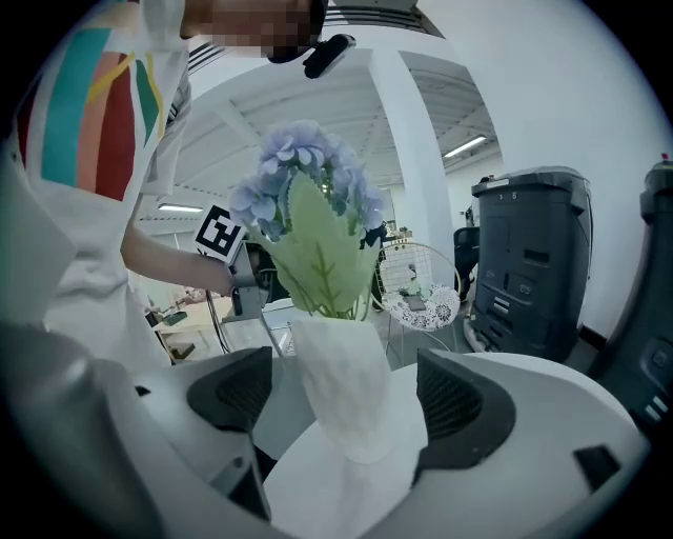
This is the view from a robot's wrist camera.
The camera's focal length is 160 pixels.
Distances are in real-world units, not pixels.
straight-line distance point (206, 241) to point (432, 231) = 1.15 m
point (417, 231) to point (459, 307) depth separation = 0.43 m
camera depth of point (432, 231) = 0.96 m
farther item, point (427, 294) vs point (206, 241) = point (427, 294)
